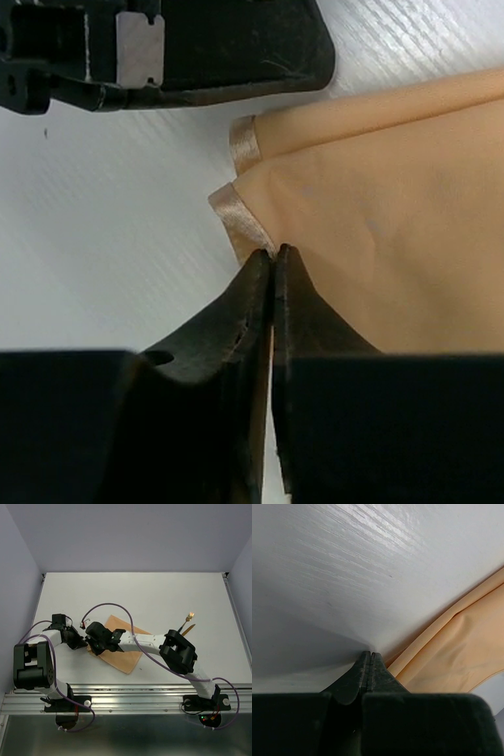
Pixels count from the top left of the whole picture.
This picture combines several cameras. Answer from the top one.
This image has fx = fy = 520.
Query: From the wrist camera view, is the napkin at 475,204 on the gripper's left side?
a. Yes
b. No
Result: b
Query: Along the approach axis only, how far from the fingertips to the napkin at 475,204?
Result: 16mm
